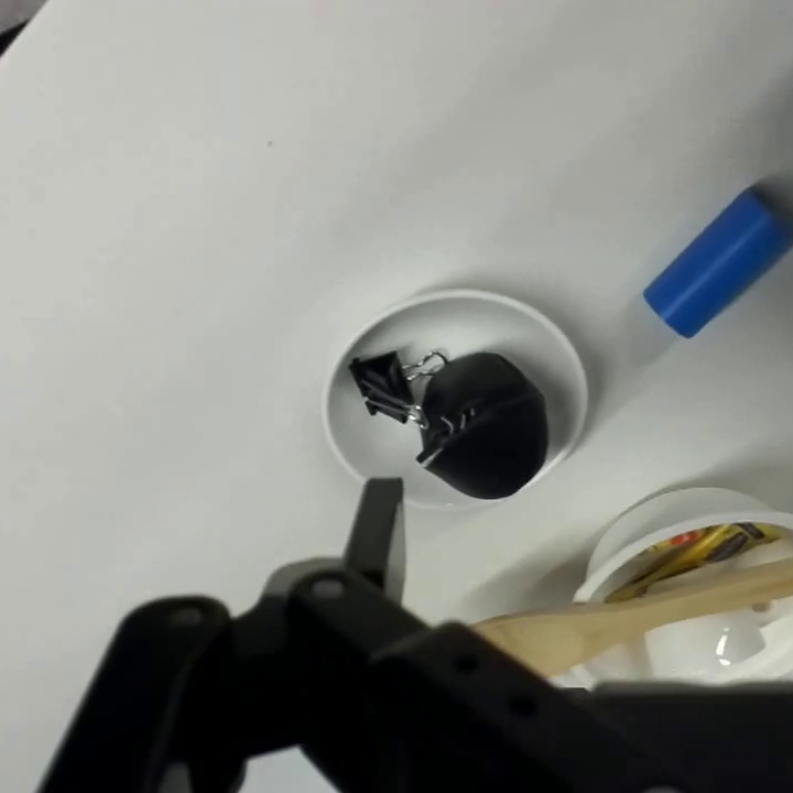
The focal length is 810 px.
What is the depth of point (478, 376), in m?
0.346
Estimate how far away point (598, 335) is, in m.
0.373
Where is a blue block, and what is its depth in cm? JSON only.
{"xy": [718, 262], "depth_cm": 32.6}
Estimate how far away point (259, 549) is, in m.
0.434
